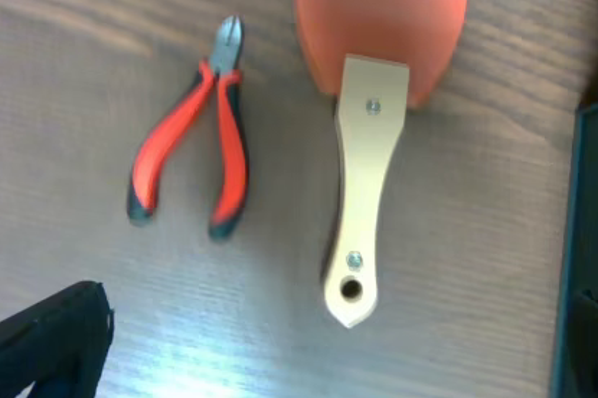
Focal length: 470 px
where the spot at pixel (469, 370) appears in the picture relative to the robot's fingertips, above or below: below
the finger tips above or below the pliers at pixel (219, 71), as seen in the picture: below
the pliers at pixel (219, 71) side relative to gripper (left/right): left
